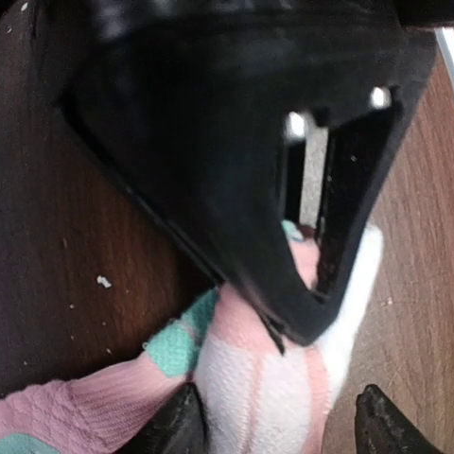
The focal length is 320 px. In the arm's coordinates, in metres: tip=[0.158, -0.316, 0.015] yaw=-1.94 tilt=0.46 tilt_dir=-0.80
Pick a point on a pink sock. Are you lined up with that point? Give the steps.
Pink sock: pixel (269, 399)
Where the gripper would land: (279, 401)
Error right in the picture ~ -0.006 m
Error up in the picture ~ 0.013 m
Picture right, in the arm's axes = (cos(yaw), sin(yaw)) = (cos(-1.94), sin(-1.94)) = (-0.361, -0.933)
Picture up, in the arm's axes = (-sin(yaw), cos(yaw)) = (0.933, -0.361)
Move = error right * picture right + error up * picture up = -0.006 * (-0.361, -0.933) + 0.013 * (0.933, -0.361) = (0.014, 0.001) m
Target = tip + move = (0.158, -0.316) + (0.014, 0.001) = (0.172, -0.315) m
Distance to move = sqrt(0.014**2 + 0.001**2) = 0.014 m
Lined up (within 0.02 m)? 0.014 < 0.02, so yes
